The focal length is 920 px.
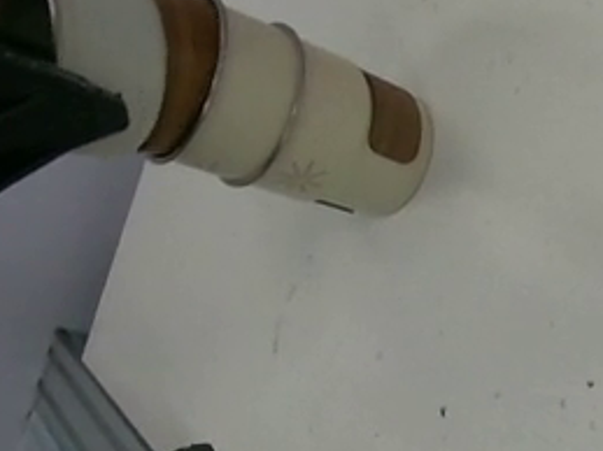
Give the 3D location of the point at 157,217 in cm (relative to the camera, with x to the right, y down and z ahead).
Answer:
(-10.3, -0.4, 71.5)

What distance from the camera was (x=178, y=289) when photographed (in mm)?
658

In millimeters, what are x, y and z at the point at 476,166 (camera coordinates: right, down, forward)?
(81, -28, 427)

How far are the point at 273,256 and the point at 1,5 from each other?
0.224m

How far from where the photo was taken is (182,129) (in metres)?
0.395

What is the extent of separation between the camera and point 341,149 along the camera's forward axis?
16.95 inches

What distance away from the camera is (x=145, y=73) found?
1.235ft

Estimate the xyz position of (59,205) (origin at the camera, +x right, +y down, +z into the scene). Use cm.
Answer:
(-18.6, -1.3, 77.8)

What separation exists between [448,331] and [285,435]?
13.7 centimetres

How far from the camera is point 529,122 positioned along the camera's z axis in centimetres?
40.4

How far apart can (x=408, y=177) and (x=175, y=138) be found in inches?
4.61

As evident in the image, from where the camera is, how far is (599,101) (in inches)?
14.60

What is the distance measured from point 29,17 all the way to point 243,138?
0.091 meters

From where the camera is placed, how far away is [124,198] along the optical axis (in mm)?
799

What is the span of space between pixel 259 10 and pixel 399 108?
23.2cm

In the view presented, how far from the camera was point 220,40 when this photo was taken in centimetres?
39.6

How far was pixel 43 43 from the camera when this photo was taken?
36.3 centimetres

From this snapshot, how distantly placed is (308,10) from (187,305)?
0.687 ft
